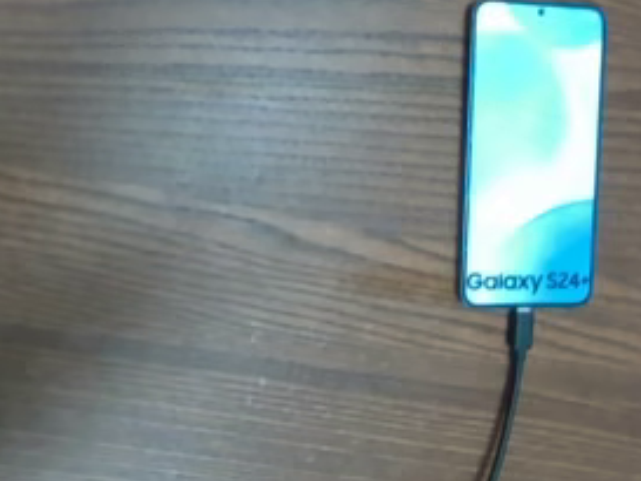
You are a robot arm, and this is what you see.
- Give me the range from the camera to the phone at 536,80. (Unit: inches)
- Somewhere near 15.5 in.
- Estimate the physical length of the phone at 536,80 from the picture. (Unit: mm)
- Maybe 158 mm.
